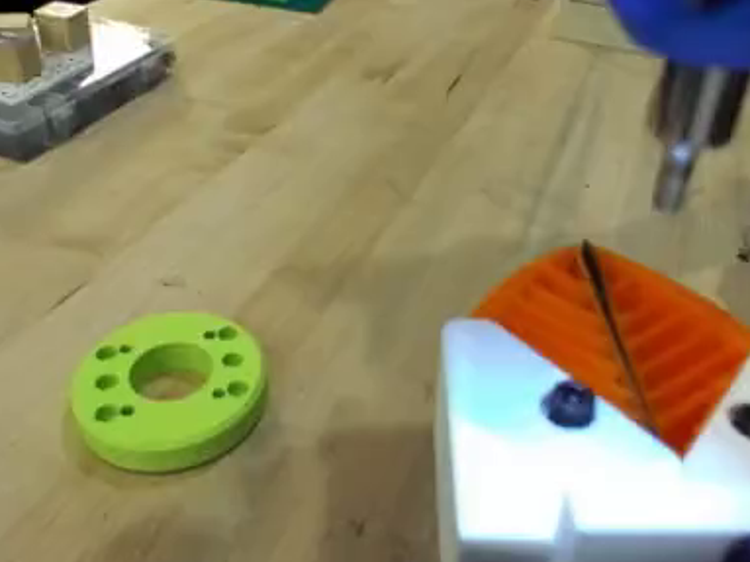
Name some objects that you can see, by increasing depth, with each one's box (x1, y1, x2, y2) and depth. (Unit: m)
- lime green plastic ring: [70, 313, 266, 472]; 0.311 m
- small wooden cube: [35, 2, 92, 53]; 0.579 m

